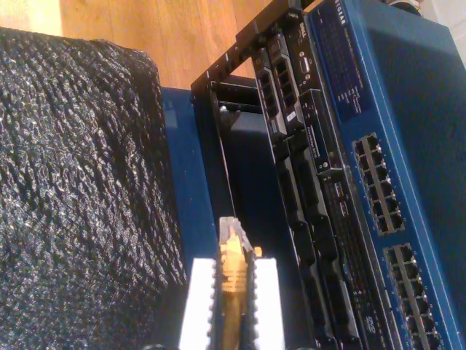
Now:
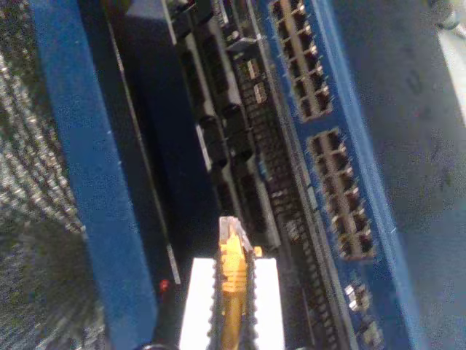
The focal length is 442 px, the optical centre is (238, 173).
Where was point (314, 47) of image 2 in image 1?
[389, 178]
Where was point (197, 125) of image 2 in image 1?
[289, 228]
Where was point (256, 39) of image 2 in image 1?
[342, 168]
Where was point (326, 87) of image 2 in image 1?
[399, 210]
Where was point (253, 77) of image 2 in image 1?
[338, 196]
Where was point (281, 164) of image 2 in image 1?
[360, 268]
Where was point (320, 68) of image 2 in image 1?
[393, 195]
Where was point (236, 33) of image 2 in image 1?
[326, 163]
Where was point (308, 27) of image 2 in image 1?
[384, 163]
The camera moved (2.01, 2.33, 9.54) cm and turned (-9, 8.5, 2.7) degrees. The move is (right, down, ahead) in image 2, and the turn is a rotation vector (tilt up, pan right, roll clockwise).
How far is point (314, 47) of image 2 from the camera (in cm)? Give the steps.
In image 1: (389, 178)
Lens distortion: small
Without the rotation = (389, 178) rotated by (9, -8.5, -2.7) degrees = (318, 104)
Disparity in y = 104 − 47 = 57 px
Pixels from centre = 104 − 173 = -69 px
Depth = (focal length × move down − pixels from centre × move ahead) / disparity = (442 × 2.33 − (-69) × 9.54) / 57 = (1029.86 − (-658.26)) / 57 = 1688.12 / 57 = 29.6 cm
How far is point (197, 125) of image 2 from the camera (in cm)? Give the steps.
In image 1: (289, 228)
Lens distortion: small
Without the rotation = (289, 228) rotated by (9, -8.5, -2.7) degrees = (224, 157)
Disparity in y = 157 − 125 = 32 px
Pixels from centre = 157 − 173 = -16 px
Depth = (focal length × move down − pixels from centre × move ahead) / disparity = (442 × 2.33 − (-16) × 9.54) / 32 = (1029.86 − (-152.64)) / 32 = 1182.5 / 32 = 37.0 cm
